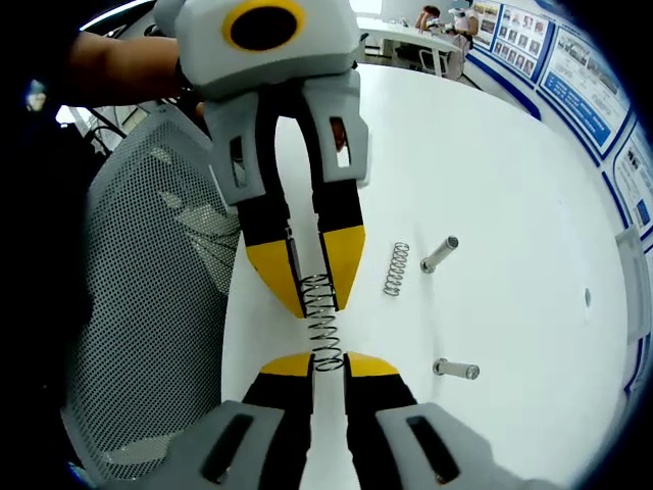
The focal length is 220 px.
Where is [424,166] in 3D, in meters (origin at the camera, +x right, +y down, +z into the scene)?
(0.131, -0.119, 0.262)

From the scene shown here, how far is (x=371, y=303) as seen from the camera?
0.193m

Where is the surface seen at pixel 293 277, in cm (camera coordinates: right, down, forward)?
(-1.8, 1.2, 10.4)

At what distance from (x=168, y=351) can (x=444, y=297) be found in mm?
286

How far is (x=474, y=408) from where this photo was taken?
5.55 inches

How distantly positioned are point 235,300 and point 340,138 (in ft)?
0.580

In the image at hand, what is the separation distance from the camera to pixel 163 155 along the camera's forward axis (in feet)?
0.509

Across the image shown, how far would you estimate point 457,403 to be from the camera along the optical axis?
0.147 m

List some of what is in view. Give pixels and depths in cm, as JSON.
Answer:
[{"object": "pin", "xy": [439, 252], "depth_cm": 16.9}]

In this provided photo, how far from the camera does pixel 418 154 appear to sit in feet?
0.893

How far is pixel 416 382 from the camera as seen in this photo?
161mm

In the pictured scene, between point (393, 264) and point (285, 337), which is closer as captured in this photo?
point (285, 337)

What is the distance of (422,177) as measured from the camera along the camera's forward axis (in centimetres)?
25.4

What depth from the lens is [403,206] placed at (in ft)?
0.772

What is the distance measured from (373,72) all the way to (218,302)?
24.43 inches

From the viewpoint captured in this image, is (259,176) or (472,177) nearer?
(259,176)

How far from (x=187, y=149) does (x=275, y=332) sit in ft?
0.705

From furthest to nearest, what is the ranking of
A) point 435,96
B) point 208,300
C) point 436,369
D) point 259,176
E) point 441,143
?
point 435,96
point 441,143
point 208,300
point 436,369
point 259,176
